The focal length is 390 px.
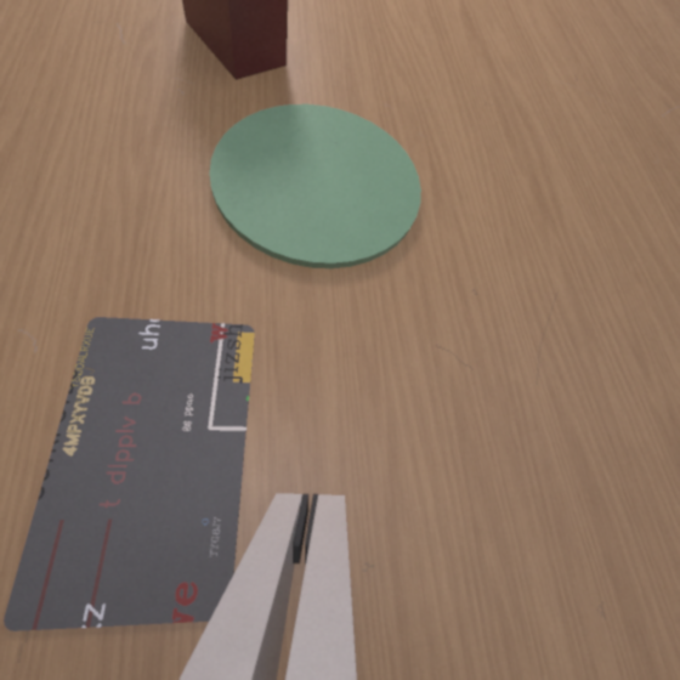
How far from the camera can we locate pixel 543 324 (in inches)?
6.13

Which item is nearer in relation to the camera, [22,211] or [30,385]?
[30,385]

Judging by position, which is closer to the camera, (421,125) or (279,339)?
(279,339)

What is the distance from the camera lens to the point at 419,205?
0.17 metres

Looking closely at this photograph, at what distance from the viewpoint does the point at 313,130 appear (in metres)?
0.18

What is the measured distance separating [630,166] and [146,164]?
24.1 cm

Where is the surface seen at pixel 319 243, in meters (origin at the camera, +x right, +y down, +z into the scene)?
(-0.008, -0.038, 0.151)

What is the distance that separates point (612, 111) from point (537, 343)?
175 mm

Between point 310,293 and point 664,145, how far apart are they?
0.23 meters

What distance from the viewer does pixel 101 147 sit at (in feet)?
0.52

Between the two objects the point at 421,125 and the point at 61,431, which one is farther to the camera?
the point at 421,125

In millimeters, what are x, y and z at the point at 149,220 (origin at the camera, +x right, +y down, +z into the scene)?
(-73, -46, 149)

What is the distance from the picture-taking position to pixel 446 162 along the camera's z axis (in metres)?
0.19

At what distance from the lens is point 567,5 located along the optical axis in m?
0.27

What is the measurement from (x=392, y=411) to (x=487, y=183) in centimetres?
12.4

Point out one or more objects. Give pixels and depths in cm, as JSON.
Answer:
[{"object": "coaster", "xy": [315, 186], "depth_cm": 16.3}, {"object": "card", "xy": [140, 480], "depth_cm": 11.1}]

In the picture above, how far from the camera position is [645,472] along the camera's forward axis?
5.36 inches

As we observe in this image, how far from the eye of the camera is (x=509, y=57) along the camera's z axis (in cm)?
23.3
